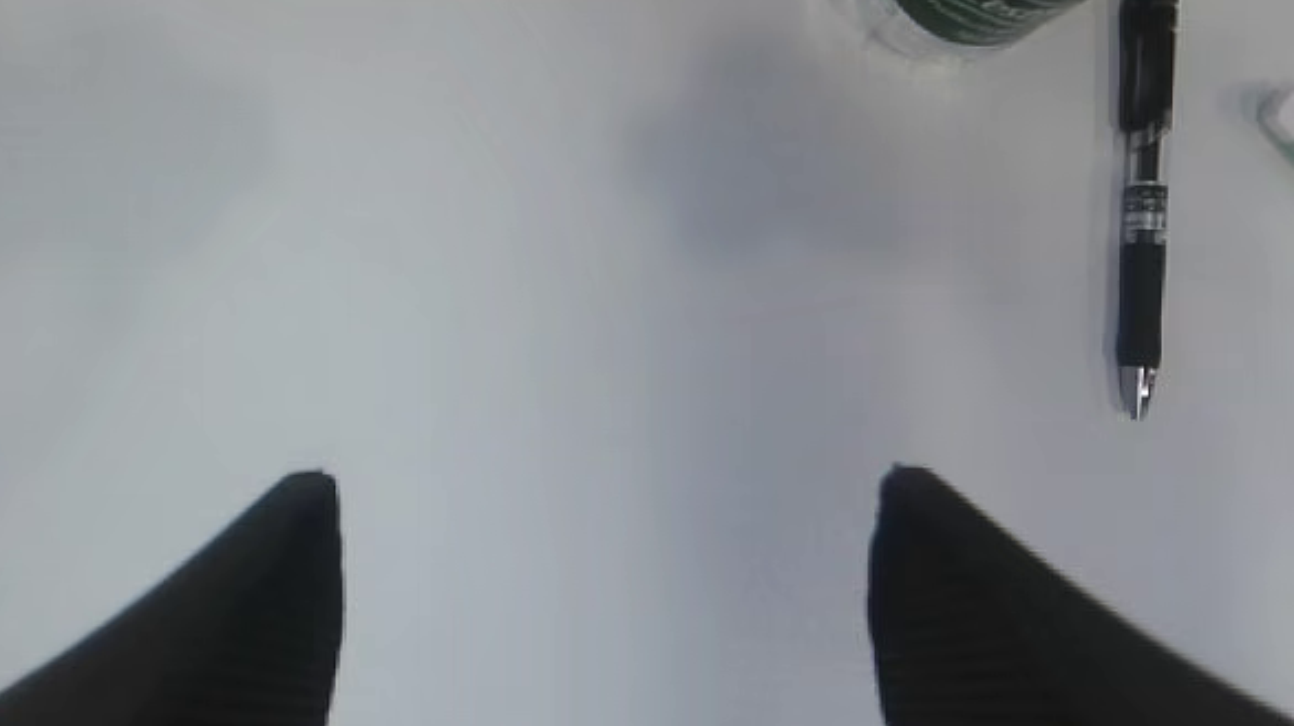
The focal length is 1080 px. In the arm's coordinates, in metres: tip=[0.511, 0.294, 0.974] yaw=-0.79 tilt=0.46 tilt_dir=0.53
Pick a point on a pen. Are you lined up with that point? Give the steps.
Pen: at (1149, 9)
Going straight down, the gripper lands at: (514, 423)
Gap right in the picture: about 0.197 m
Gap up in the picture: about 0.130 m
Picture right, in the arm's axes = (cos(yaw), sin(yaw)) = (cos(-0.79), sin(-0.79)) = (0.704, -0.710)
Picture up, in the arm's axes = (-sin(yaw), cos(yaw)) = (0.710, 0.704)
Move = gap right * picture right + gap up * picture up = 0.197 * (0.704, -0.710) + 0.130 * (0.710, 0.704) = (0.231, -0.048) m
Goal = tip + move = (0.511, 0.294) + (0.231, -0.048) = (0.742, 0.246) m
Length of the move = sqrt(0.231^2 + (-0.048)^2) = 0.236 m
Lined up (within 0.02 m)? 0.236 >= 0.02, so no
